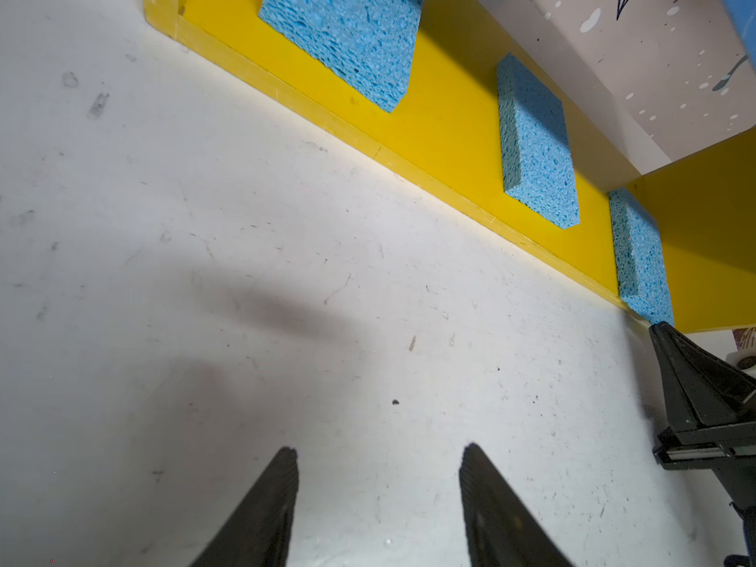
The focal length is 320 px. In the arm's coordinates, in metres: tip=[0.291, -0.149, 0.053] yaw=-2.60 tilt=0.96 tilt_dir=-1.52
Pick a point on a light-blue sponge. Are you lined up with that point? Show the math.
Light-blue sponge: at (636, 244)
Where the gripper would land if lowered vertically: (319, 441)
Gap right in the picture ≈ 0.306 m
Gap up in the picture ≈ 0.145 m
Picture right, in the arm's axes = (cos(yaw), sin(yaw)) = (cos(-2.60), sin(-2.60)) = (-0.857, -0.516)
Picture up, in the arm's axes = (-sin(yaw), cos(yaw)) = (0.516, -0.857)
Move = gap right × picture right + gap up × picture up = 0.306 × (-0.857, -0.516) + 0.145 × (0.516, -0.857) = (-0.187, -0.282) m
Target = tip + move = (0.291, -0.149) + (-0.187, -0.282) = (0.104, -0.431) m
Length of the move = √((-0.187)² + (-0.282)²) = 0.338 m
Lined up (within 0.02 m)? 0.338 ≥ 0.02, so no
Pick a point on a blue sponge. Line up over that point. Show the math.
Blue sponge: at (538, 172)
Where the gripper would land if lowered vertically: (319, 441)
Gap right in the picture ≈ 0.145 m
Gap up in the picture ≈ 0.160 m
Picture right, in the arm's axes = (cos(yaw), sin(yaw)) = (cos(-2.60), sin(-2.60)) = (-0.857, -0.516)
Picture up, in the arm's axes = (-sin(yaw), cos(yaw)) = (0.516, -0.857)
Move = gap right × picture right + gap up × picture up = 0.145 × (-0.857, -0.516) + 0.160 × (0.516, -0.857) = (-0.042, -0.212) m
Target = tip + move = (0.291, -0.149) + (-0.042, -0.212) = (0.249, -0.361) m
Length of the move = √((-0.042)² + (-0.212)²) = 0.216 m
Lined up before the move (within 0.02 m)? 0.216 ≥ 0.02, so no
